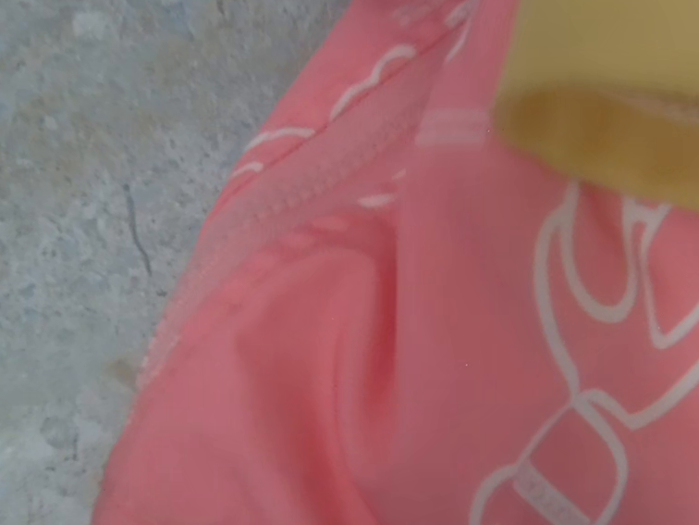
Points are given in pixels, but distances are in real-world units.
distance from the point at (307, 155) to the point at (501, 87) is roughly 0.06 metres
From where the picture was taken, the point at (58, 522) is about 0.12 metres away.
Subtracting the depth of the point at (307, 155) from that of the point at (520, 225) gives -0.04 metres.
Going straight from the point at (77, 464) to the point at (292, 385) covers 0.05 metres.
